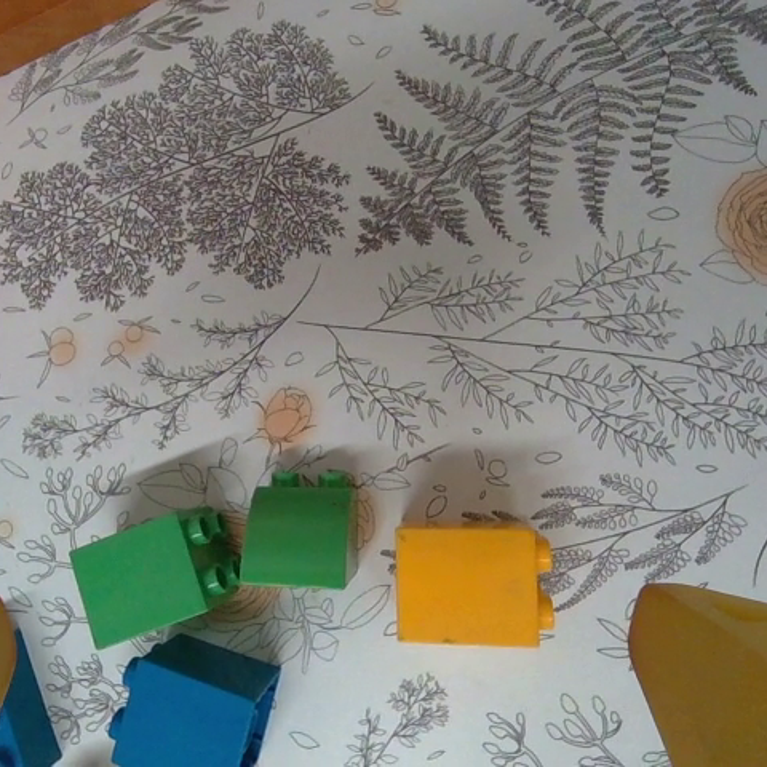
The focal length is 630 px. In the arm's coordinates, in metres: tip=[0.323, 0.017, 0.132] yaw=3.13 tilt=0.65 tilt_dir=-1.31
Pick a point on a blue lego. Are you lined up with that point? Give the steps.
Blue lego: at (200, 703)
Spot straight below the gripper: (390, 552)
Offset right in the picture ≈ -0.055 m
Offset up in the picture ≈ -0.042 m
Picture right, in the arm's axes = (cos(yaw), sin(yaw)) = (cos(3.13), sin(3.13)) = (-1.000, 0.012)
Picture up, in the arm's axes = (-sin(yaw), cos(yaw)) = (-0.012, -1.000)
Move = offset right · picture right + offset up · picture up = -0.055 · (-1.000, 0.012) + (-0.042) · (-0.012, -1.000) = (0.056, 0.041) m
Target = tip + move = (0.323, 0.017) + (0.056, 0.041) = (0.379, 0.058) m
Distance to move = √(0.056² + 0.041²) = 0.069 m
Lined up (within 0.02 m)? 0.069 ≥ 0.02, so no
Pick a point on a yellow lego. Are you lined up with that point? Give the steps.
Yellow lego: at (470, 584)
Spot straight below the gripper: (390, 552)
Offset right in the picture ≈ 0.024 m
Offset up in the picture ≈ -0.007 m
Picture right, in the arm's axes = (cos(yaw), sin(yaw)) = (cos(3.13), sin(3.13)) = (-1.000, 0.012)
Picture up, in the arm's axes = (-sin(yaw), cos(yaw)) = (-0.012, -1.000)
Move = offset right · picture right + offset up · picture up = 0.024 · (-1.000, 0.012) + (-0.007) · (-0.012, -1.000) = (-0.024, 0.007) m
Target = tip + move = (0.323, 0.017) + (-0.024, 0.007) = (0.299, 0.024) m
Distance to move = √((-0.024)² + 0.007²) = 0.025 m
Lined up (within 0.02 m)? 0.025 ≥ 0.02, so no
